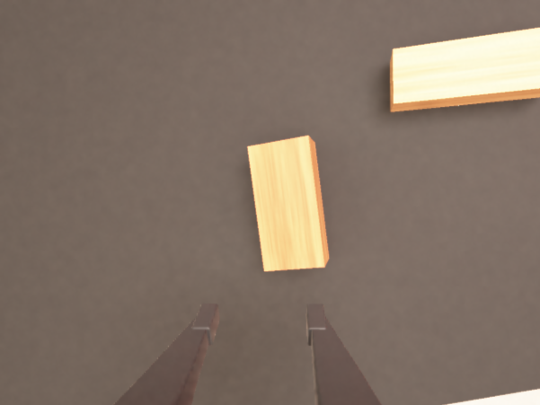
Which way should I jog the tool to line it up with the block at [288, 204], left or right?
Right.
Teleop check: in the wrist view, should I jog up or down to line up with the block at [288, 204], and how far? A rough figure will do.
2 cm up.
How far is the block at [476, 69] from me, looking through this camera? A rough figure will do.
About 19 cm.
how much do we translate the arm in the plane perpendicular to the gripper's axis to target the block at [476, 69]
A rough figure will do.
13 cm right, 11 cm up.
In the wrist cam view, is the spot at [12, 353] up or down from where the gripper points, and by how much? A rough figure will do.
18 cm down.
How far ahead of the fingertips is the block at [288, 204], measured along the gripper's pointing direction? A rough figure will do.
About 9 cm.
For alignment with the spot at [323, 239], what lateral step should the arm take? A rough figure will do.
4 cm right.
Sideways distance, fingertips to the spot at [12, 353]? A rough figure will do.
30 cm left.
